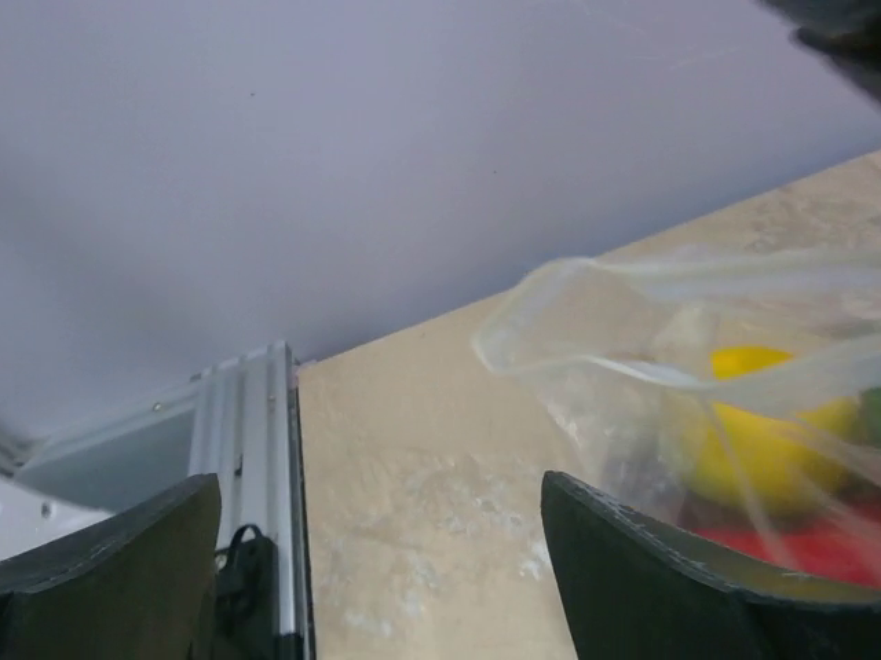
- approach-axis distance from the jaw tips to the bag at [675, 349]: 21.6 cm
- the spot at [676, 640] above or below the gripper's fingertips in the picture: below
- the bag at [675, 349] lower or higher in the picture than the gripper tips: higher
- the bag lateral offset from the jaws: 20.6 cm right
